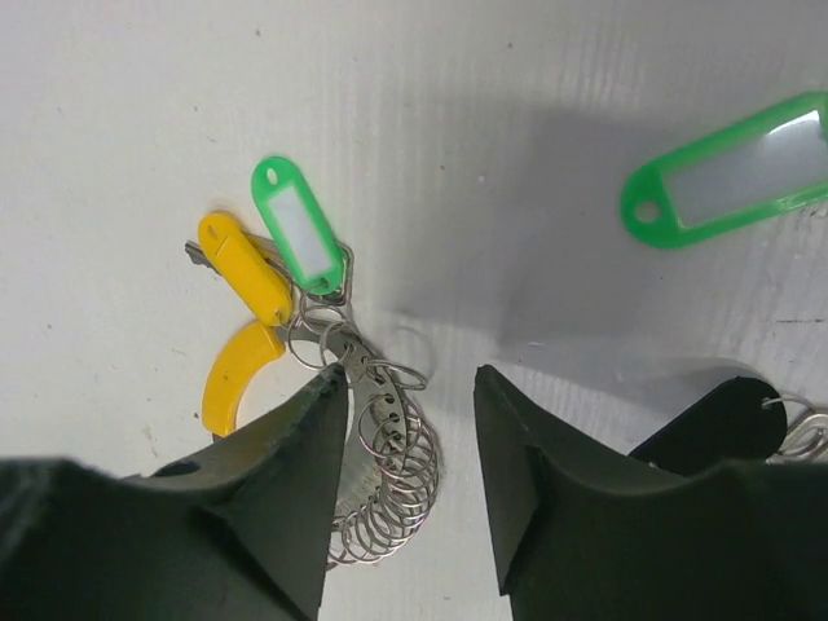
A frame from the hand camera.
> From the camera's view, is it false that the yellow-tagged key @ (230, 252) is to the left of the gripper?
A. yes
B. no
B
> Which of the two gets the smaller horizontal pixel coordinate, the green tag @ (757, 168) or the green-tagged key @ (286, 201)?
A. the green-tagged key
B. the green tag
A
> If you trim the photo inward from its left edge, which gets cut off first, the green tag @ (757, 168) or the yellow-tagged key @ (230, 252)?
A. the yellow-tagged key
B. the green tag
A
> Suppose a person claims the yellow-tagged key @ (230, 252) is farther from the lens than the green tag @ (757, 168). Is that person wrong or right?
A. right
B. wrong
A
